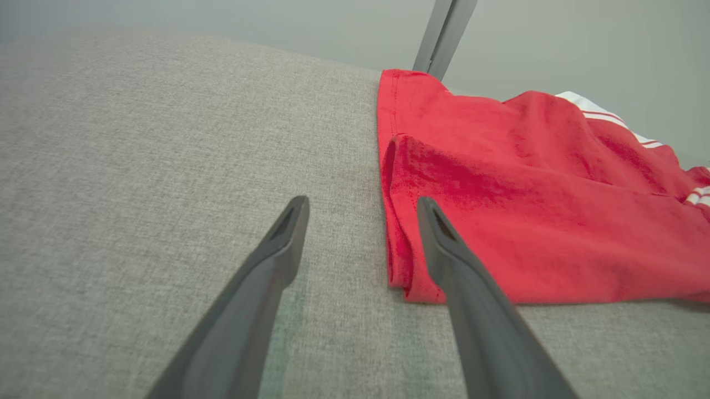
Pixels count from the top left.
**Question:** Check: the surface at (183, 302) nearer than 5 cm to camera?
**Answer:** no

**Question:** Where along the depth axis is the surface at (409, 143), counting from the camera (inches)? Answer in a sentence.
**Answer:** The surface at (409, 143) sits 5.9 in from the camera.

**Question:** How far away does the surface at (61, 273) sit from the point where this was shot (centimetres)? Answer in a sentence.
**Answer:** Looking through the camera, the surface at (61, 273) is about 10.3 cm away.

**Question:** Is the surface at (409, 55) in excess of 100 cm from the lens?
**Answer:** no

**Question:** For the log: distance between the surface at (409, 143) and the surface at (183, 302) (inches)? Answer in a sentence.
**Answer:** Measured point to point, the surface at (409, 143) and the surface at (183, 302) are 5.1 in apart.

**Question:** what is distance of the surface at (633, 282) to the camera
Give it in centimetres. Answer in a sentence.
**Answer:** The camera is separated from the surface at (633, 282) by 14.4 cm.

